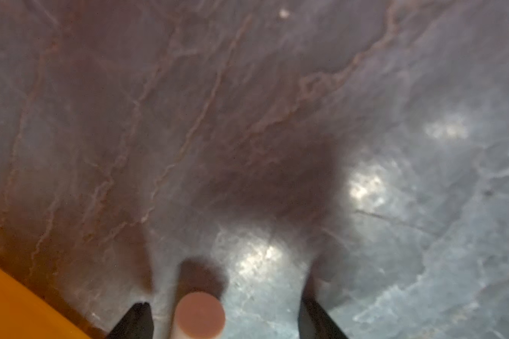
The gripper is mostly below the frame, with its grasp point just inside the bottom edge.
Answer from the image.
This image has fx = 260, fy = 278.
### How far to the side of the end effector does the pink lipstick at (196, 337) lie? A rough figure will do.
1 centimeter left

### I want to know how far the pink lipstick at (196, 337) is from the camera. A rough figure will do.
8 centimeters

